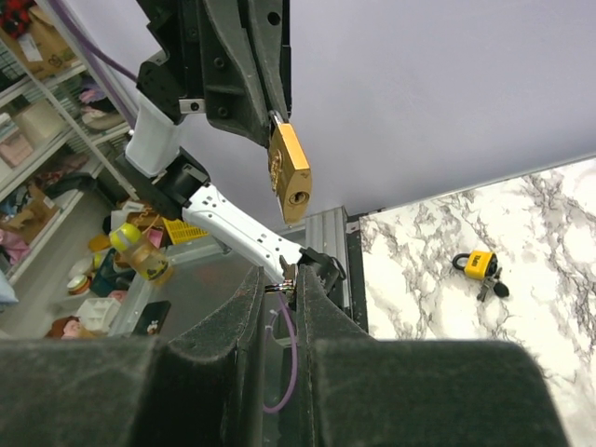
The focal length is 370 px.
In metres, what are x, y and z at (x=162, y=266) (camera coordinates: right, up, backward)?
(-0.342, -0.102, -0.905)

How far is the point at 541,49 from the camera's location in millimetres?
618

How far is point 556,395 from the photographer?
442 millimetres

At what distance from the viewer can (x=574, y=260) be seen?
554mm

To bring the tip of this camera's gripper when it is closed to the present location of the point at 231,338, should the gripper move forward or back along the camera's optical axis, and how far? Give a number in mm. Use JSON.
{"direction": "back", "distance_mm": 71}

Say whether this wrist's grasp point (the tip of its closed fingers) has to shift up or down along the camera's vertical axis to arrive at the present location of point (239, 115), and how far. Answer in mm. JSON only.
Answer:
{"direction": "up", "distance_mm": 89}

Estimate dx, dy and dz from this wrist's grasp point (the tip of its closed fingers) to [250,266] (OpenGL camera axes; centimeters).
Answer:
(-10.7, -7.5, -68.9)

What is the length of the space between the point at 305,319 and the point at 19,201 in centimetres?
238.8

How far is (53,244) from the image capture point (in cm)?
235.4

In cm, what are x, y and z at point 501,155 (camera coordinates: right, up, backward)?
(41.5, 14.5, -74.9)

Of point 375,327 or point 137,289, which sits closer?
point 375,327

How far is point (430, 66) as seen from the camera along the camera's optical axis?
64.2 cm

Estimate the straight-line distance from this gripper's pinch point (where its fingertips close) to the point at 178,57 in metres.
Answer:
0.268

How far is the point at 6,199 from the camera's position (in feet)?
6.184

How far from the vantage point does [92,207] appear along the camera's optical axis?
8.855ft

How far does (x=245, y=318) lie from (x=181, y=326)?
2.482 feet

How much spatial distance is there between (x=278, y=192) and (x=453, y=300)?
1.653 ft

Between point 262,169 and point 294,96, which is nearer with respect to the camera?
point 294,96

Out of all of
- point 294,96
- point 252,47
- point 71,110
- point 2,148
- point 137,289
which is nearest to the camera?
point 252,47

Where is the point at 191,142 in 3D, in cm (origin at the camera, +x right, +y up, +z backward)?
(-22.9, 17.3, -76.5)

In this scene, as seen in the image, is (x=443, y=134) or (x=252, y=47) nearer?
(x=252, y=47)

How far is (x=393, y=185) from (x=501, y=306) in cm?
35.4

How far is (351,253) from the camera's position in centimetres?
75.3

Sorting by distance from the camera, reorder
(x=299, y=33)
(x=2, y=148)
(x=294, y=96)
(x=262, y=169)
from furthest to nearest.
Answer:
(x=2, y=148) > (x=262, y=169) > (x=294, y=96) > (x=299, y=33)

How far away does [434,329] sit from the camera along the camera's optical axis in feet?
1.851

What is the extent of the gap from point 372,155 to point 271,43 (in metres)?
0.583

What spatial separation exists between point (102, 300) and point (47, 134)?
1.096 metres
